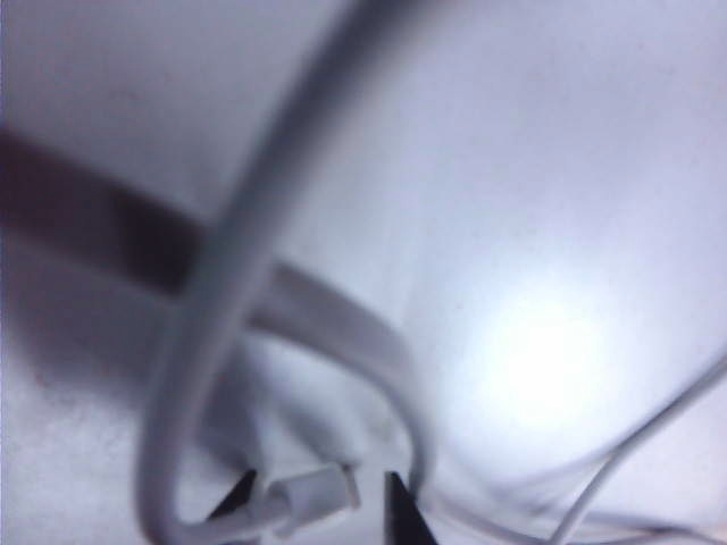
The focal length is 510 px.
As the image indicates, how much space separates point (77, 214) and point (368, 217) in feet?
0.14

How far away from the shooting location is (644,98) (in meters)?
0.09

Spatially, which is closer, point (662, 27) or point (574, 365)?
point (662, 27)

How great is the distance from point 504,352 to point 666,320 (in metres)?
0.04

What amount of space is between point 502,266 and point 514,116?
0.03 m

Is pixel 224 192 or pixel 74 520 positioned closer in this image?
pixel 224 192

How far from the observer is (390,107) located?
7.4 centimetres

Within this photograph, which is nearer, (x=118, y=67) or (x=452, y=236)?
(x=118, y=67)

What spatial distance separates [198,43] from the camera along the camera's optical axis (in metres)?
0.06

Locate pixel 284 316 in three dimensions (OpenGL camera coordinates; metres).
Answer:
(-0.015, -0.007, -0.088)

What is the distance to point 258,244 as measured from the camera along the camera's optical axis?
80mm

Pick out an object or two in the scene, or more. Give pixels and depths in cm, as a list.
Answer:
- plug (312, 495): 10.4 cm

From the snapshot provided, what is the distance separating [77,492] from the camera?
0.10 metres

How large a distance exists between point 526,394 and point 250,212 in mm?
73

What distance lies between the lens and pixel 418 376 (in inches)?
4.05

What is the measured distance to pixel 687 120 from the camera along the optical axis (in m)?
0.09

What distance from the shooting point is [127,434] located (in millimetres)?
91

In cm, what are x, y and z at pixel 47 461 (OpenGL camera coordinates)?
(-5.6, -3.3, -8.9)
